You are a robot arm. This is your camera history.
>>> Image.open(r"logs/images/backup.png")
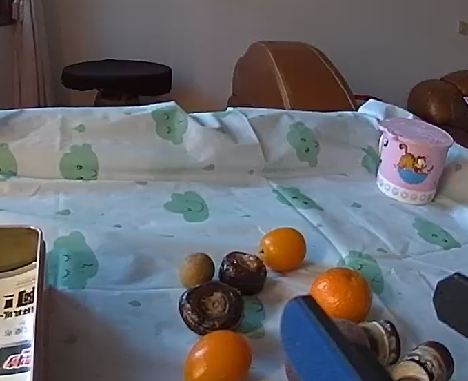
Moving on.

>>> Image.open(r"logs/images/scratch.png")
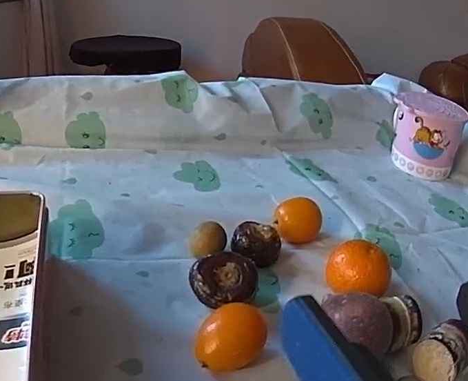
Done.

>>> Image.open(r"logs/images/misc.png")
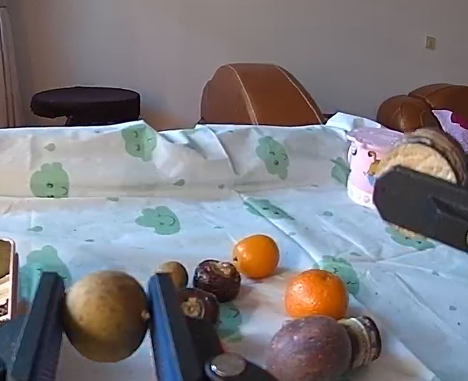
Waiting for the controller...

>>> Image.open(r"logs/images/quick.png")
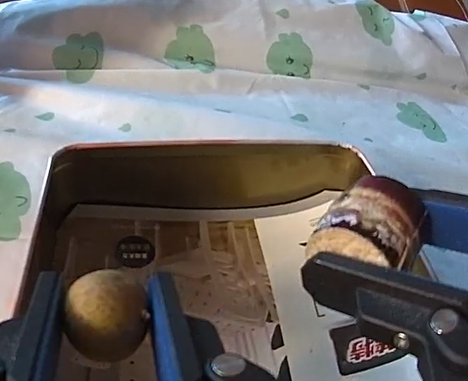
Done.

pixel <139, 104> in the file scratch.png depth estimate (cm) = 46.0
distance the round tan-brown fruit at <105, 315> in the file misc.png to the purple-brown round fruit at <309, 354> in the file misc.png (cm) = 14.3
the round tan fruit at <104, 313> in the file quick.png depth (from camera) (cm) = 9.6
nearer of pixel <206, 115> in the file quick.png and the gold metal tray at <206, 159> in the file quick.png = gold metal tray at <206, 159> in the file quick.png
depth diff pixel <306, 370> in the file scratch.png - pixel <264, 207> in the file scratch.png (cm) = -26.7
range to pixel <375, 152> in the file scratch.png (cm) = 53.2
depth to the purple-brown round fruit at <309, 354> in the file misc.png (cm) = 20.8
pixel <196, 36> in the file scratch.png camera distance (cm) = 246.3
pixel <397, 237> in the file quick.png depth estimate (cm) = 11.4
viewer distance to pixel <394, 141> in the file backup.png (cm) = 49.4
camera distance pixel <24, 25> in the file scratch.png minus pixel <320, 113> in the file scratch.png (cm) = 151.6
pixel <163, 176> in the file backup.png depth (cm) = 47.1
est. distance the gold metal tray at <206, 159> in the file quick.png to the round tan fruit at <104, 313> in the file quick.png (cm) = 11.4
